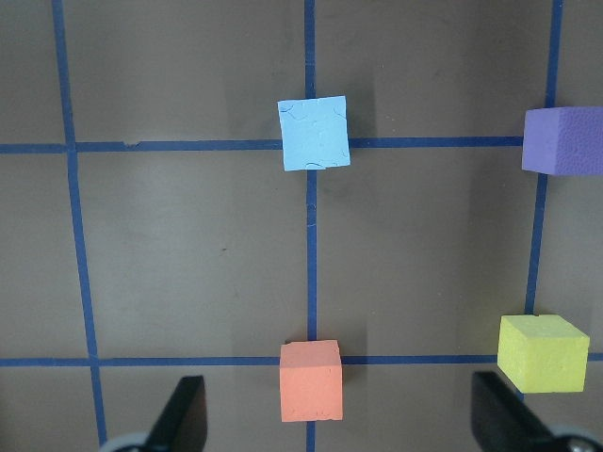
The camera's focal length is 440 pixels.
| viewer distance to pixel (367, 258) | 18.4 inches |
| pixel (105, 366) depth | 19.5 inches |
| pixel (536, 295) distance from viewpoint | 18.7 inches |
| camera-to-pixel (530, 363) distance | 16.7 inches |
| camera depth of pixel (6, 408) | 19.9 inches |
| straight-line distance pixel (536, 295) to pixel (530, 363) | 3.3 inches |
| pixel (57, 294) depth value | 18.8 inches |
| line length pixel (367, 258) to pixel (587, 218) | 9.2 inches |
